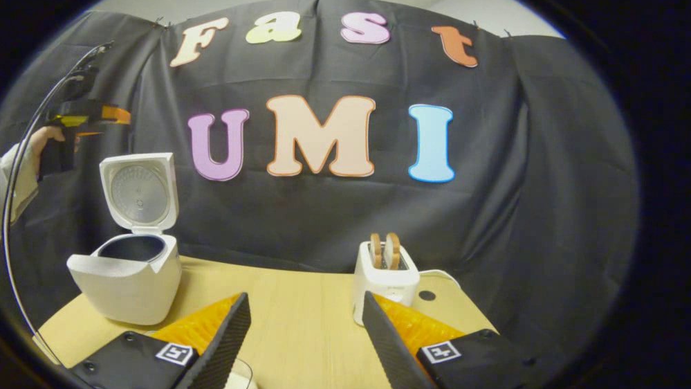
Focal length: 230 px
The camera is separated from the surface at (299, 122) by 0.70 meters.
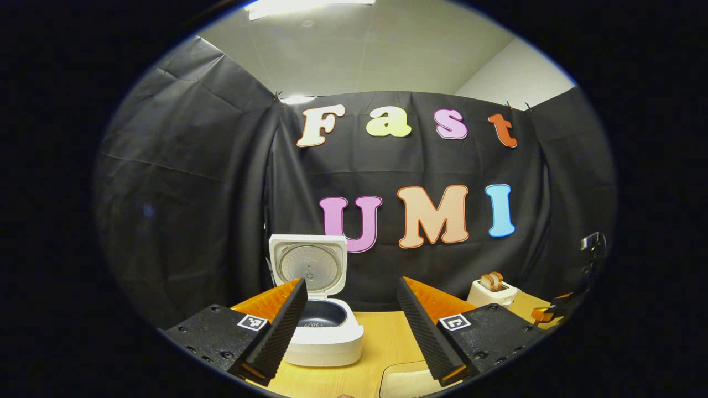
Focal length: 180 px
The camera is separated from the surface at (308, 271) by 0.50 meters.
